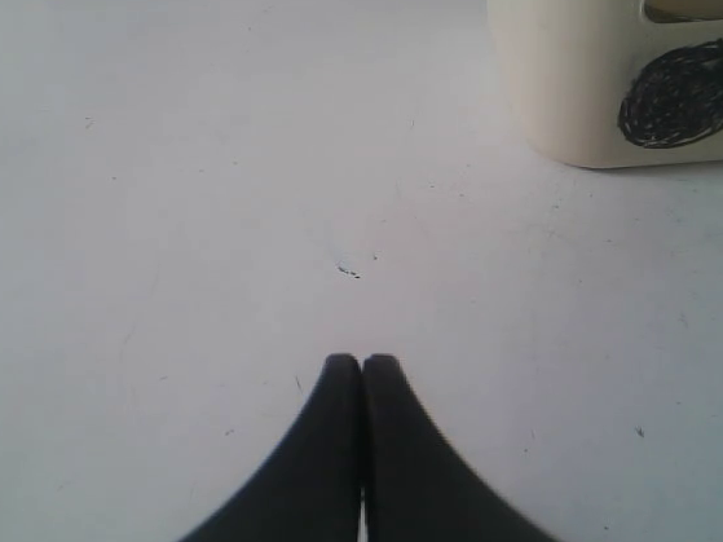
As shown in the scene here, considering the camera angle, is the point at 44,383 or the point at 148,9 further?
the point at 148,9

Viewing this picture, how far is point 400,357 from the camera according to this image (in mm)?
295

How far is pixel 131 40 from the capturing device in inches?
21.89

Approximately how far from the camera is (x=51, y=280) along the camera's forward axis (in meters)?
0.351

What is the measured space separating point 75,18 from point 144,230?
35.0cm

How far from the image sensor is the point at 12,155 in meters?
0.442

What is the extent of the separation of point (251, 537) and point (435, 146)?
363mm

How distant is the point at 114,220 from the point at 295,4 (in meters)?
0.307

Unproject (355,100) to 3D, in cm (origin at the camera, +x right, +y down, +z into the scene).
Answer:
(-0.5, -12.4, 45.5)

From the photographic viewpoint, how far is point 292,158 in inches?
16.21

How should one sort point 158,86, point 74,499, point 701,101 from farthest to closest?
point 158,86 > point 701,101 > point 74,499

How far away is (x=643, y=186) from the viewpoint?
0.365 metres

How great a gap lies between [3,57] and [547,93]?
476 mm

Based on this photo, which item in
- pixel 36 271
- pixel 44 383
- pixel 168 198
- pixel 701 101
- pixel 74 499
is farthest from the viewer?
pixel 168 198

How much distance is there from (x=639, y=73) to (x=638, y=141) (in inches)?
1.76

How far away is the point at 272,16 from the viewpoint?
0.567 metres

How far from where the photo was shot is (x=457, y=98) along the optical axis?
1.456 feet

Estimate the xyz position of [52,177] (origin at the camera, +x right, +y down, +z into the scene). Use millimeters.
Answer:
(-205, -62, 419)

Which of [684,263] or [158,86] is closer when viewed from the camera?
[684,263]

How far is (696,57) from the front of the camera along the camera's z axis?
1.013 feet

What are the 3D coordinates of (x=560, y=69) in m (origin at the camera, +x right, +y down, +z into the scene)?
(0.104, -0.106, 0.331)

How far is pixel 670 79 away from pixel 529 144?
95 mm

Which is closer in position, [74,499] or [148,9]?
[74,499]
